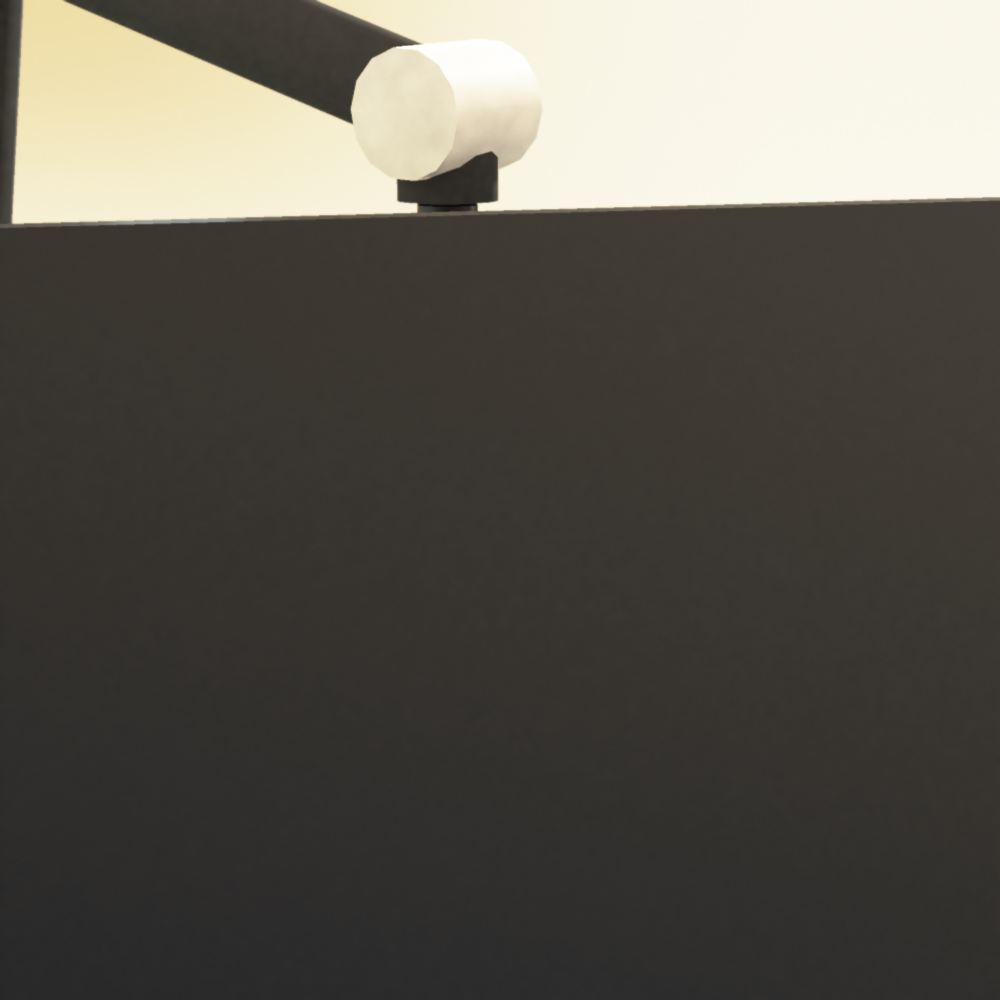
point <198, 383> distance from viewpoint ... 3.14 m
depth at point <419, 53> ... 3.33 m
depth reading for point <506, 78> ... 3.38 m
